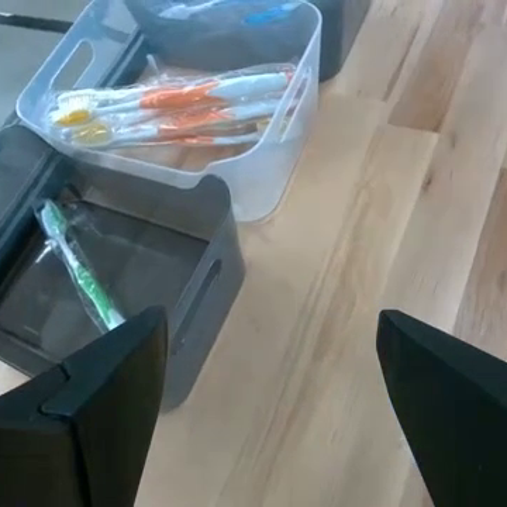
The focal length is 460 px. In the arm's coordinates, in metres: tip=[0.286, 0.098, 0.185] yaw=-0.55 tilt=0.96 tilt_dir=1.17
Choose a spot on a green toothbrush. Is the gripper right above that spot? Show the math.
Green toothbrush: pixel (78, 268)
Spot straight below the gripper: (320, 466)
Offset right in the picture ≈ -0.158 m
Offset up in the picture ≈ 0.134 m
Picture right, in the arm's axes = (cos(yaw), sin(yaw)) = (cos(-0.55), sin(-0.55)) = (0.853, -0.523)
Picture up, in the arm's axes = (-sin(yaw), cos(yaw)) = (0.523, 0.853)
Move = offset right × picture right + offset up × picture up = -0.158 × (0.853, -0.523) + 0.134 × (0.523, 0.853) = (-0.065, 0.197) m
New position = tip + move = (0.286, 0.098) + (-0.065, 0.197) = (0.221, 0.295) m
Distance to move = √((-0.065)² + 0.197²) = 0.207 m
Lined up (within 0.02 m)? 0.207 ≥ 0.02, so no
